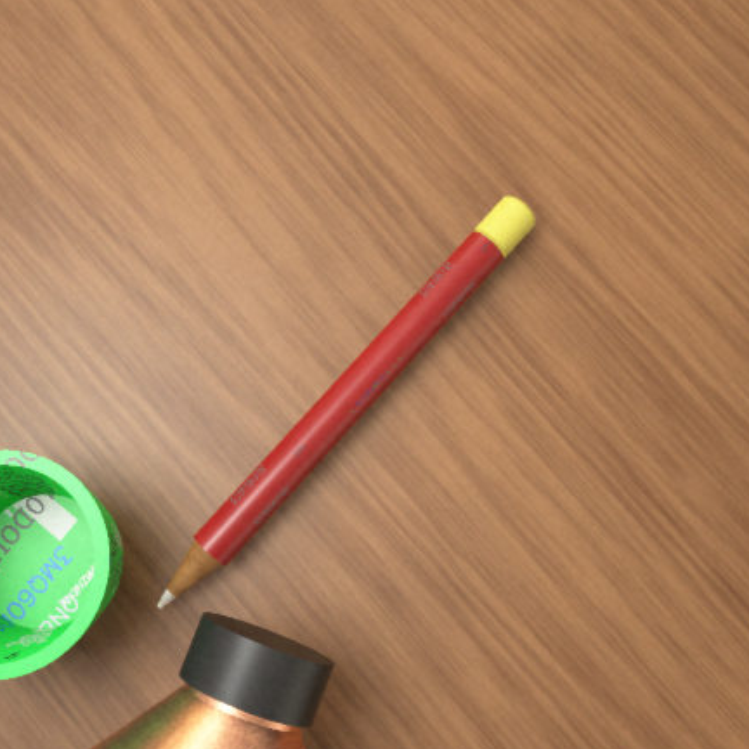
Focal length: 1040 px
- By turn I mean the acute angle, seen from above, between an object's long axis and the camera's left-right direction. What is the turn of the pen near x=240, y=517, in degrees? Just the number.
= 48
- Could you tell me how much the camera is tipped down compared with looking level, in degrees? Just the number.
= 81
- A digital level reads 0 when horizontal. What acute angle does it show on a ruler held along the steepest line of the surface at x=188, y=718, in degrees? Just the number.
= 48
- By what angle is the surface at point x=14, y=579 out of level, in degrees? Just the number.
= 0
